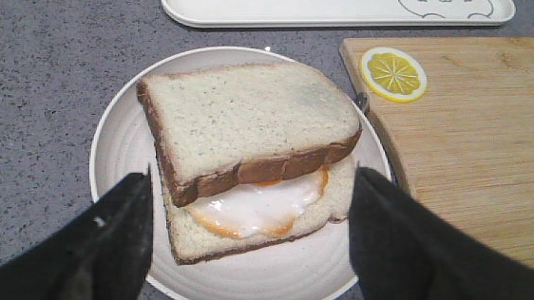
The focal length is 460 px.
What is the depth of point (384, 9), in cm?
47.6
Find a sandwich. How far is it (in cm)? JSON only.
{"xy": [256, 140], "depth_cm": 28.8}
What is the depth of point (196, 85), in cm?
32.5
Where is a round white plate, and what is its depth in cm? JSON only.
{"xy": [283, 280], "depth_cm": 28.4}
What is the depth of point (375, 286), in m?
0.098
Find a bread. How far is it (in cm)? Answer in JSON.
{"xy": [260, 121], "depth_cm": 30.3}
